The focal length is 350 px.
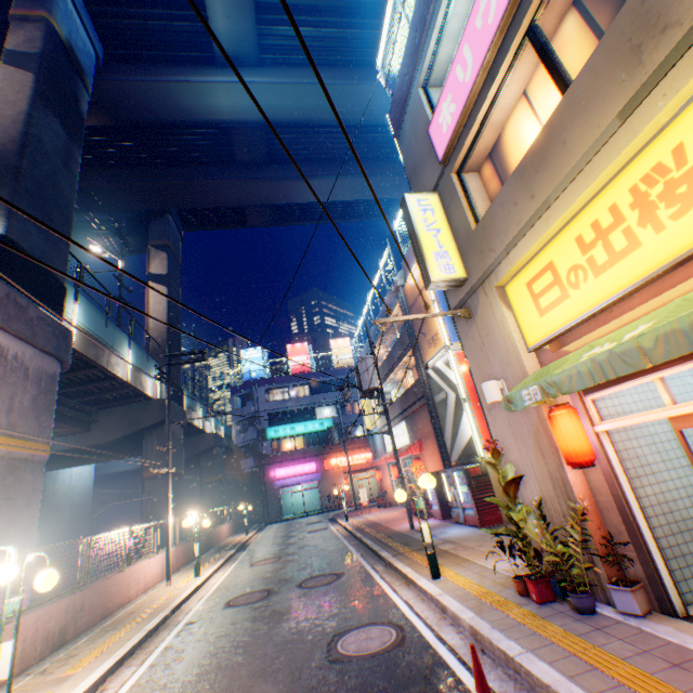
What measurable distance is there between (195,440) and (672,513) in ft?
116

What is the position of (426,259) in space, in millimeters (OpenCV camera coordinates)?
(1791, -1961, 7797)

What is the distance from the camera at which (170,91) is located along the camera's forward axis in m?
19.5

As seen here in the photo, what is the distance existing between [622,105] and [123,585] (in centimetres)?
1627

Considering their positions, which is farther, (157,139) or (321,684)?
(157,139)

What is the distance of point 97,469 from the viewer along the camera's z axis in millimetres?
31906

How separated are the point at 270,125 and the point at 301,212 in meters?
30.8

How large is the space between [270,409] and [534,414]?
37436 millimetres

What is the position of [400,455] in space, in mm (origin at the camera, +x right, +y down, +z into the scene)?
(3118, 6330, 20156)

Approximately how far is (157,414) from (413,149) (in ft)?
66.8

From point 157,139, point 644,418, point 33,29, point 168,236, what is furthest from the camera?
point 168,236

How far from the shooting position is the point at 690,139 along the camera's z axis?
3.57m

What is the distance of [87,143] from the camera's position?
2275 cm

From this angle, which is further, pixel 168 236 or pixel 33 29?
pixel 168 236

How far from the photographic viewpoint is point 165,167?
25.2 m

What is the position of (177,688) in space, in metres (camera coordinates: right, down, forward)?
(-2.76, 5.56, 5.64)

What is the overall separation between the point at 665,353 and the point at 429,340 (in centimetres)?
1286

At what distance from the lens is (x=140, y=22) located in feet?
58.3

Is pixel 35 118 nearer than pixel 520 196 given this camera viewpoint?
No

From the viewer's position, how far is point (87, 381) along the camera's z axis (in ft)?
58.2

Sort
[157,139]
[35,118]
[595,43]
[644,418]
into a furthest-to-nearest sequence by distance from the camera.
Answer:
[157,139] > [35,118] > [595,43] > [644,418]

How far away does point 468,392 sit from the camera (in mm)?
13914

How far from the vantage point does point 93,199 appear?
2497cm
